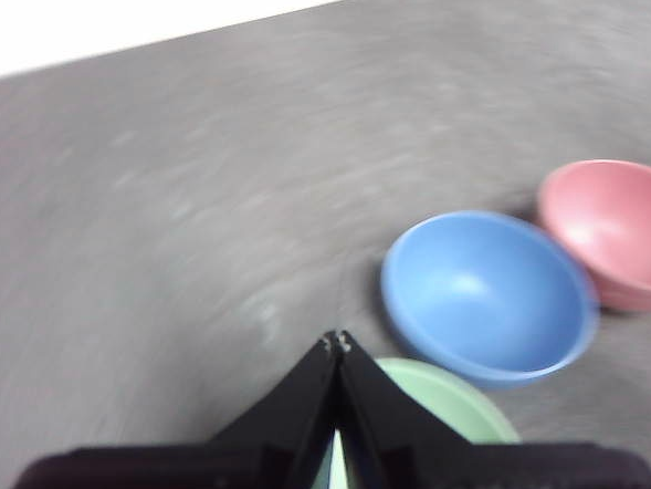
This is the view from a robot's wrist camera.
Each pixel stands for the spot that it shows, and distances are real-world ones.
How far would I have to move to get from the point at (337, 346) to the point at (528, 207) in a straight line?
As the crow flies, the point at (337, 346) to the point at (528, 207) is 0.461 metres.
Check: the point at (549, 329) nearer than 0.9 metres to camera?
Yes
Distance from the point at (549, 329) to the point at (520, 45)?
The direct distance between the point at (520, 45) and the point at (549, 329) works out to 0.513 metres.
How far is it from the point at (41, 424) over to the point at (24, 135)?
A string stretched from the point at (41, 424) to the point at (24, 135) would measure 0.361 metres.
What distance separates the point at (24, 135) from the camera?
From where the picture was taken, the point at (24, 135) is about 0.588 metres away.
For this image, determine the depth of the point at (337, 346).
In this image, the depth of the point at (337, 346) is roughly 0.119 metres.
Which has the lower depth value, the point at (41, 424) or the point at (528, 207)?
Out of the point at (41, 424) and the point at (528, 207), closest to the camera is the point at (41, 424).
